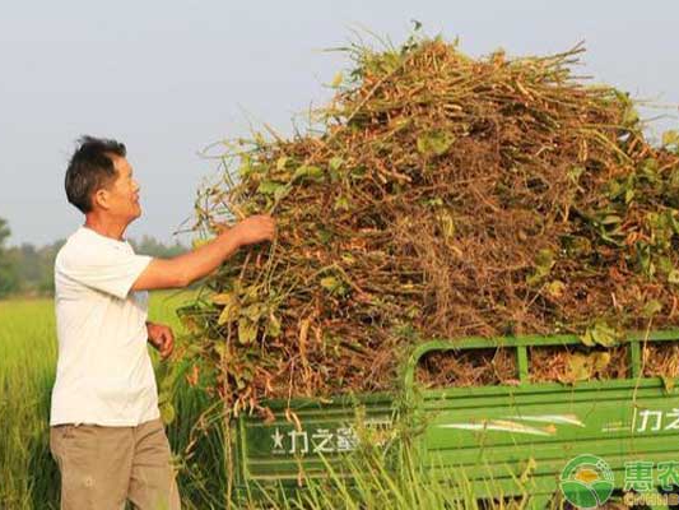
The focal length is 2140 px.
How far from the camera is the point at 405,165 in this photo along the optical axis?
7648 millimetres

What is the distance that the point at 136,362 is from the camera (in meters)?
7.92

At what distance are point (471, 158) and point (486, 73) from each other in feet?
1.89

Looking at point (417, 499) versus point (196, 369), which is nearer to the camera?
point (417, 499)

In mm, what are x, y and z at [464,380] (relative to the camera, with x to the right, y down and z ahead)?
(442, 444, 7565)

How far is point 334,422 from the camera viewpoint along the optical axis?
24.9 feet

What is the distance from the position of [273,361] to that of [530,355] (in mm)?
929

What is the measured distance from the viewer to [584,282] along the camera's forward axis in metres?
7.82

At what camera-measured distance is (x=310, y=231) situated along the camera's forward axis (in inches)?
305

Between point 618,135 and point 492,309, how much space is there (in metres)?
1.08

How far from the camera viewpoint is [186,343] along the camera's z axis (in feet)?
26.3

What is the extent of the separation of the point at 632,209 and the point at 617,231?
15cm

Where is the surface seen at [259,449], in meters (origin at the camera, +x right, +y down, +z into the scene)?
(-0.30, 0.72, 7.88)

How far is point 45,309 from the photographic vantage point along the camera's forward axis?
3187 cm

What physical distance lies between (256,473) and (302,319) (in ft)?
2.10

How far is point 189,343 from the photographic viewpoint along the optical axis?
8.03 m

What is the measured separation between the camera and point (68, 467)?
766cm

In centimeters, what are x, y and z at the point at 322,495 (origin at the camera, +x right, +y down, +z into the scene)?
(-6, 81, 722)

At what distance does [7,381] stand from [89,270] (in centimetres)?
570
